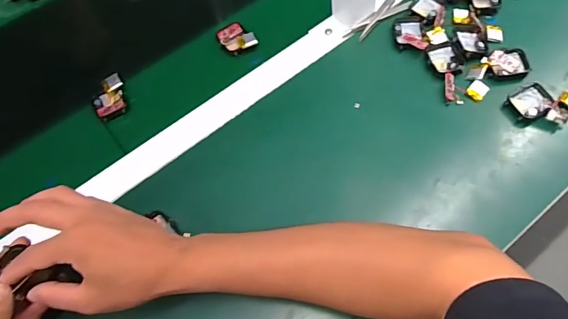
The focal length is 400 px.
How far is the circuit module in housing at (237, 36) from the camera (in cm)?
50.2
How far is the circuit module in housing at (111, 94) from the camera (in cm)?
47.6
